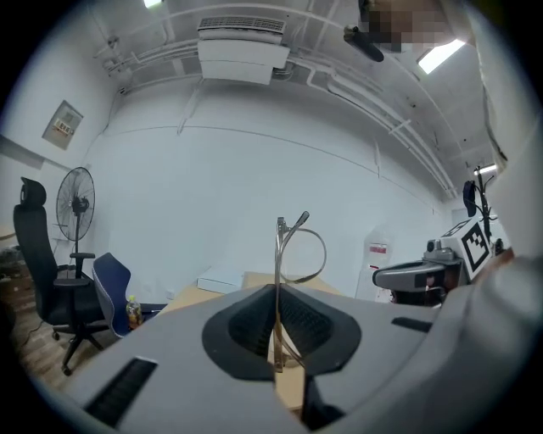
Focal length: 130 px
sensor-to-point at x=199, y=236 distance:
39.7 in
the white box near x=220, y=280 camera range:
25.1 in
estimated 3D distance, the white box near x=220, y=280 to the point at x=209, y=227:
21.1 in
the point at x=289, y=194 or the point at x=209, y=227 in front:
the point at x=209, y=227
